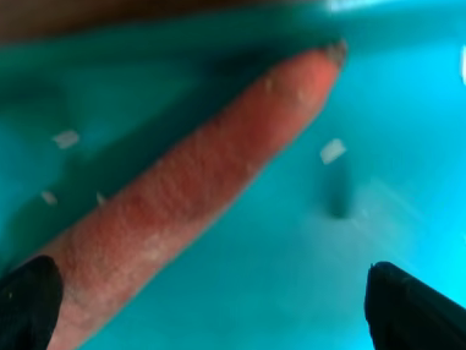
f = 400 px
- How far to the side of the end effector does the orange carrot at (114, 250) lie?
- left: 2.3 cm
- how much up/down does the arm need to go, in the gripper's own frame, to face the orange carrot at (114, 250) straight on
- up: 0.7 cm
